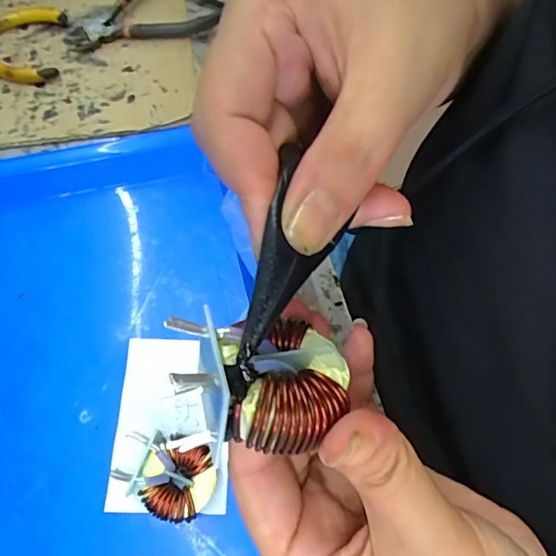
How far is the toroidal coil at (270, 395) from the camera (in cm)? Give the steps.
Edges: (171, 379), (349, 379)
Actual span ≈ 4.8 cm
Span in the image = 349 − 171 = 178 px
Focal length ≈ 490 px
Depth = focal length × actual span / span in the image = 490 × 4.8 / 178 = 13.2 cm
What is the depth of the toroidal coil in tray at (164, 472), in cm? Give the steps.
Edges: (109, 478), (217, 478)
Actual span ≈ 5.6 cm
Span in the image = 217 − 109 = 108 px
Depth = focal length × actual span / span in the image = 490 × 5.6 / 108 = 25.4 cm
